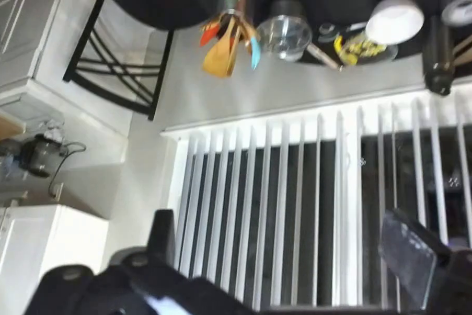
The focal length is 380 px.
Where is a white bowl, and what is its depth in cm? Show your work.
Pixel: (393, 26)
Opposite edges: (367, 22), (423, 22)
Apparent size = 423 - 367 = 56 px
Actual size: about 18.2 cm
Depth = focal length * actual size / apparent size = 380 * 18.2 / 56 = 123.5 cm
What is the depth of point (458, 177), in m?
1.354
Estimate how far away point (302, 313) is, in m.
0.094
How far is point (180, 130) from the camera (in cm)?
194.0
